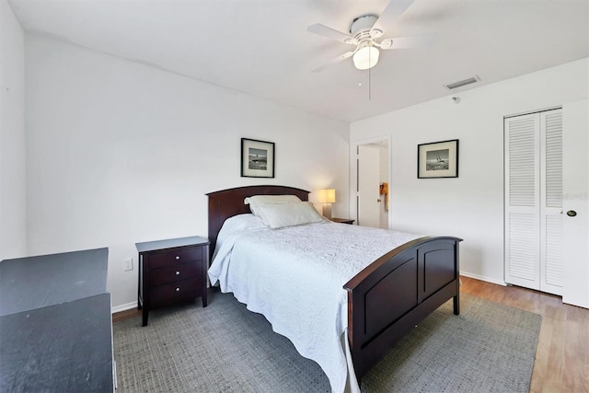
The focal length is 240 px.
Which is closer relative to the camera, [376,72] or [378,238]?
[378,238]

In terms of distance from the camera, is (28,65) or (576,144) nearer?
(28,65)

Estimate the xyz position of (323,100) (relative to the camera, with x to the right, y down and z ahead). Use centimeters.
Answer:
(42, -138, 352)

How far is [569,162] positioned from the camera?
2494 mm

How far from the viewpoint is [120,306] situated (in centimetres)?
240

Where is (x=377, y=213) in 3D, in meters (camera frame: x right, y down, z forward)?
(1.75, 0.35, 5.11)

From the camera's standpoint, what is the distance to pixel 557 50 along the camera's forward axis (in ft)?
7.54

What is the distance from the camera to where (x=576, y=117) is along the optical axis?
2.45 m

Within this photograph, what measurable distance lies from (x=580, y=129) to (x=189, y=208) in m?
4.15

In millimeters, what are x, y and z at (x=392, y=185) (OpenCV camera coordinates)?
(1614, -182, 4012)

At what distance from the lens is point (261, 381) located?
1542 mm

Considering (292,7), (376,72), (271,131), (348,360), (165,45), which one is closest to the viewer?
(348,360)

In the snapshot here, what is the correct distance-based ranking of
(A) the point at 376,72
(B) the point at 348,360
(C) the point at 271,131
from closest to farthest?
(B) the point at 348,360 < (A) the point at 376,72 < (C) the point at 271,131

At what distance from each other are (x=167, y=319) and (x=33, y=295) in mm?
1465

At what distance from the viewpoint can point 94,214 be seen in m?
2.25

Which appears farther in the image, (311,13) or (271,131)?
(271,131)

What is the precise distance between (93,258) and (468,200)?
13.1ft

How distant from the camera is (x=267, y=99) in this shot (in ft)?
11.3

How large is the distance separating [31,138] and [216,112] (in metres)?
1.65

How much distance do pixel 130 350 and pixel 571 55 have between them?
473cm

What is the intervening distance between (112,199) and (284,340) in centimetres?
205

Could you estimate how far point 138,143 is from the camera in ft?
8.11

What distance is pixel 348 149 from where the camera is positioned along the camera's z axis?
464 centimetres
